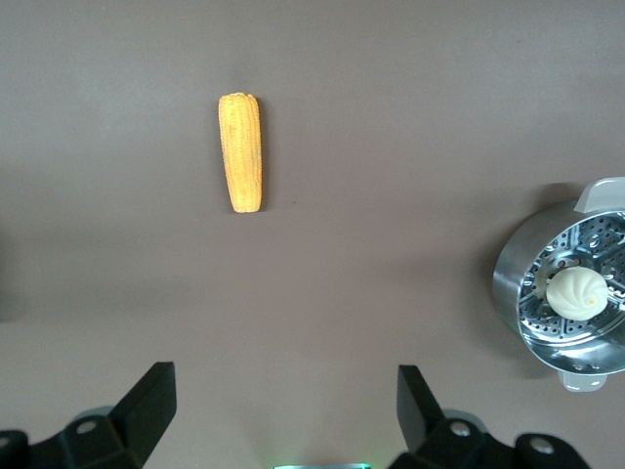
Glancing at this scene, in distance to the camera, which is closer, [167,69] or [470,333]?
[167,69]

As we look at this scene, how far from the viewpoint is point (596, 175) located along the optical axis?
53.3 centimetres

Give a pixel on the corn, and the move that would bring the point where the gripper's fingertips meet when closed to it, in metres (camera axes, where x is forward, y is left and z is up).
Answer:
[240, 151], offset (0.322, 0.085, 0.168)

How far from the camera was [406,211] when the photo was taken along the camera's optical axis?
1.802ft

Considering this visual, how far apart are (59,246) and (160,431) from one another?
1.798 ft

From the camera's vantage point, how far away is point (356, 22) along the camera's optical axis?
48.2cm

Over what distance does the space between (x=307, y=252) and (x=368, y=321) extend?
150mm

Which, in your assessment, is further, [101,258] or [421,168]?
[101,258]

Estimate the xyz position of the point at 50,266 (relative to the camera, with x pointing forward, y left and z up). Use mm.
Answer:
(575, 407, -46)

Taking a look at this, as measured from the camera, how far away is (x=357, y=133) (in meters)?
0.520

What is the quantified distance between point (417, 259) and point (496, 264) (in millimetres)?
120

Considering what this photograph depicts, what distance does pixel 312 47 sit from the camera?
491 mm

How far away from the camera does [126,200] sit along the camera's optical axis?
54.7 centimetres

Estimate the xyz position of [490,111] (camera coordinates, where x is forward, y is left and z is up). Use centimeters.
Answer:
(51.1, -23.9, 16.9)

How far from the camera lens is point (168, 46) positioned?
491mm

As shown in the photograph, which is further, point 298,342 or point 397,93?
point 298,342

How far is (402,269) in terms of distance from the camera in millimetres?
574

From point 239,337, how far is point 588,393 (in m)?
0.592
